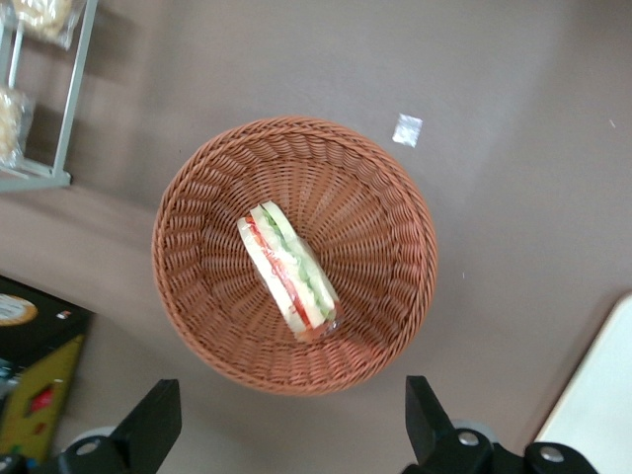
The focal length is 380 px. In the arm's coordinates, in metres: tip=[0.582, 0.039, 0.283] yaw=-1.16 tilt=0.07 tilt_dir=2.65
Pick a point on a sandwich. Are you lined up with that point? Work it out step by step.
Sandwich: pixel (301, 290)
Spot straight below the gripper: (319, 239)
Gap right in the picture ≈ -0.012 m
Gap up in the picture ≈ -0.027 m
Picture right, in the arm's axes = (cos(yaw), sin(yaw)) = (cos(-1.16), sin(-1.16)) = (0.399, -0.917)
Picture up, in the arm's axes = (-sin(yaw), cos(yaw)) = (0.917, 0.399)
Move = gap right × picture right + gap up × picture up = -0.012 × (0.399, -0.917) + (-0.027) × (0.917, 0.399) = (-0.030, 0.000) m
New position = tip + move = (0.582, 0.039) + (-0.030, 0.000) = (0.552, 0.039) m
Length of the move = √((-0.030)² + 0.000²) = 0.030 m
Lined up (within 0.02 m)? 0.030 ≥ 0.02, so no
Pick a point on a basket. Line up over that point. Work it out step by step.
Basket: pixel (348, 197)
Spot straight below the gripper: (319, 239)
Gap right in the picture ≈ 0.032 m
Gap up in the picture ≈ 0.045 m
Picture right, in the arm's axes = (cos(yaw), sin(yaw)) = (cos(-1.16), sin(-1.16)) = (0.399, -0.917)
Picture up, in the arm's axes = (-sin(yaw), cos(yaw)) = (0.917, 0.399)
Move = gap right × picture right + gap up × picture up = 0.032 × (0.399, -0.917) + 0.045 × (0.917, 0.399) = (0.054, -0.011) m
New position = tip + move = (0.582, 0.039) + (0.054, -0.011) = (0.636, 0.028) m
Length of the move = √(0.054² + (-0.011)²) = 0.055 m
Lined up before the move (within 0.02 m)? 0.055 ≥ 0.02, so no
